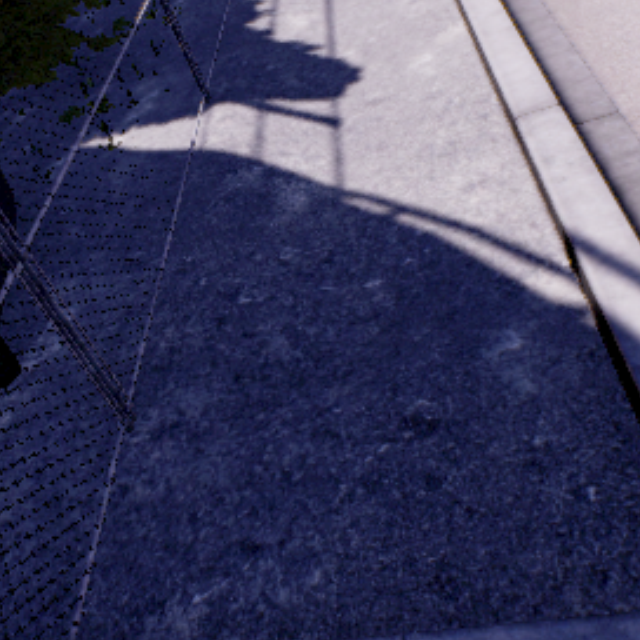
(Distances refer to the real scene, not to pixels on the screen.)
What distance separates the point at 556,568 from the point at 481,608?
0.44m

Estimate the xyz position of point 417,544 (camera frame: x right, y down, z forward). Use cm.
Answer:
(46, 114, 403)

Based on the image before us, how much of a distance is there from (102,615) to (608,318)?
3.19 metres

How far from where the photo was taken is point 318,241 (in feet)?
21.6

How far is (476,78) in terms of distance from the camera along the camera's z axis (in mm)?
7901

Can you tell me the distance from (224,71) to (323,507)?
7074 millimetres

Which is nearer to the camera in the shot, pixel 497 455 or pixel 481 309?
pixel 497 455

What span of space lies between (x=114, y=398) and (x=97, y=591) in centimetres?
126

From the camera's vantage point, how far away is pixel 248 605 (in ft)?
12.7

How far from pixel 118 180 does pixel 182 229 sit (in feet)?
5.98

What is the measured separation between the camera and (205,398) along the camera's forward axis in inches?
204

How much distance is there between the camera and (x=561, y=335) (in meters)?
5.03

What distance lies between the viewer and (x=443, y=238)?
6124 mm

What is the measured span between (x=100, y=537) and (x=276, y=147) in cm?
474

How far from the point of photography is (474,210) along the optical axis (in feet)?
20.6

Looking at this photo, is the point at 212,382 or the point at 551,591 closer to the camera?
the point at 551,591

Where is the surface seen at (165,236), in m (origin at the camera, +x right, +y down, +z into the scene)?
(-1.49, -0.80, 6.96)

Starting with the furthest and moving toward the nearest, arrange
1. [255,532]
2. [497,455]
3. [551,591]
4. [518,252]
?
[518,252] → [497,455] → [255,532] → [551,591]

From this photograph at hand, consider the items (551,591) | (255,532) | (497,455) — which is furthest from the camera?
(497,455)

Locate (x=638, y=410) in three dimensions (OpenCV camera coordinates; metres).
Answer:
(1.56, 0.44, 4.14)

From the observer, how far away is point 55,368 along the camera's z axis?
234 inches

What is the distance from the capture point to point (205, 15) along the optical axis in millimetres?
11922
